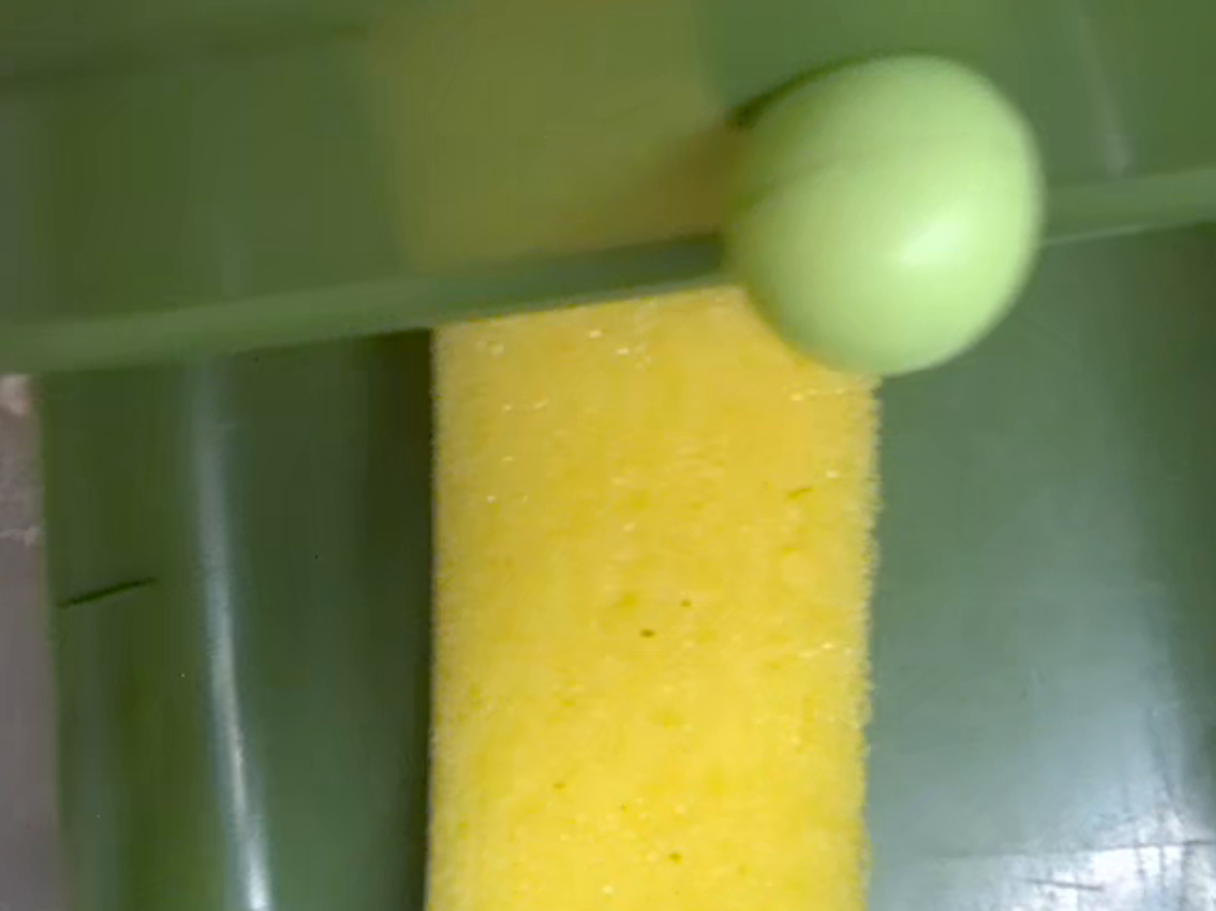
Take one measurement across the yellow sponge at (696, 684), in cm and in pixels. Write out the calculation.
Real size ≈ 6.6 cm
Opposite edges: (432, 680), (869, 688)
Size in the image = sqrt((869 - 432)^2 + (688 - 680)^2) = 437 px
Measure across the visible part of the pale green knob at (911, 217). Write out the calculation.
Real size ≈ 2.3 cm
Opposite edges: (729, 217), (1043, 217)
Size in the image = 1043 - 729 = 314 px
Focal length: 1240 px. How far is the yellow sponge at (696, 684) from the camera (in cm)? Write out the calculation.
Depth = focal length * real size / size in the image = 1240 * 6.6 / 437 = 18.7 cm
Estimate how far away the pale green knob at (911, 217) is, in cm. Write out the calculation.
Depth = focal length * real size / size in the image = 1240 * 2.3 / 314 = 9.1 cm
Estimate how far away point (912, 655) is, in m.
0.206
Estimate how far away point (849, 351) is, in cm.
9.7
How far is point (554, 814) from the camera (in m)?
0.187
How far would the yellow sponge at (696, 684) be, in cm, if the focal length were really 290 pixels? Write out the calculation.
Depth = focal length * real size / size in the image = 290 * 6.6 / 437 = 4.4 cm
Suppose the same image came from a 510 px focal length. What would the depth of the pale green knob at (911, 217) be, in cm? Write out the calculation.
Depth = focal length * real size / size in the image = 510 * 2.3 / 314 = 3.7 cm
